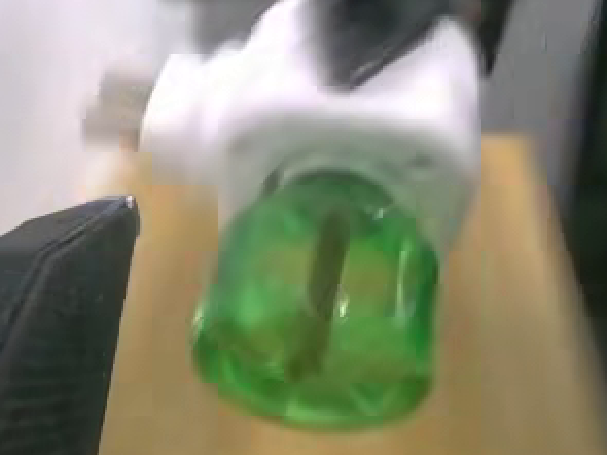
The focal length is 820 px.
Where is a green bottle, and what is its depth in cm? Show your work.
Pixel: (315, 311)
Opposite edges: (309, 426), (323, 173)
Size in the image = √((323 − 309)² + (426 − 173)²) = 253 px
Physical size ≈ 4.0 cm
Depth = focal length × physical size ÷ size in the image = 820 × 4.0 ÷ 253 = 13.0 cm
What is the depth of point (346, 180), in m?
0.139
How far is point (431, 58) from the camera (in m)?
0.148
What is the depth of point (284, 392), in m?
0.123
